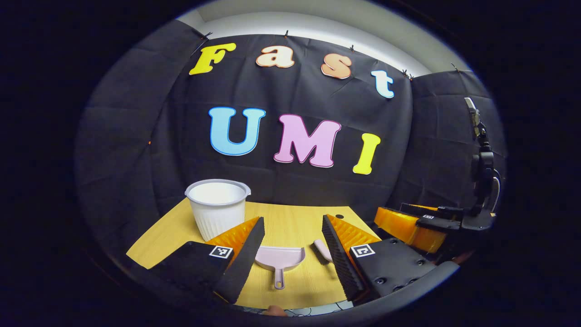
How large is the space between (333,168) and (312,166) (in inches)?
4.02

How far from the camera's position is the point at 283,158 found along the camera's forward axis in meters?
0.65

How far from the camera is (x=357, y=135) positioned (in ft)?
2.10

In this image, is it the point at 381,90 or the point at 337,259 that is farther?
the point at 381,90

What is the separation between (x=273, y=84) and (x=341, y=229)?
26.25 inches

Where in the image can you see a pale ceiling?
(317, 23)

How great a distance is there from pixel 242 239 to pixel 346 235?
85 mm

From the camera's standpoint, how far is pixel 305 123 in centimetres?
62.0

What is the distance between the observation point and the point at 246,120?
0.60m

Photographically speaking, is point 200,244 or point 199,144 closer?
point 200,244

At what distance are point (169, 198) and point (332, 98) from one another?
1.08 m

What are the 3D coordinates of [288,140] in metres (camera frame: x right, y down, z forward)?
(-0.005, -0.130, 0.632)

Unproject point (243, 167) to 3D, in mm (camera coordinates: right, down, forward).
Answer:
(-216, 5, 650)

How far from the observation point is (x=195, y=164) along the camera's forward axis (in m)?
0.63

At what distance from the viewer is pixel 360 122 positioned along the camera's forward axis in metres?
0.63

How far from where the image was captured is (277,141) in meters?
0.64

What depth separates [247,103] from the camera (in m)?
0.58

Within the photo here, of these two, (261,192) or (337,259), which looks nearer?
(337,259)
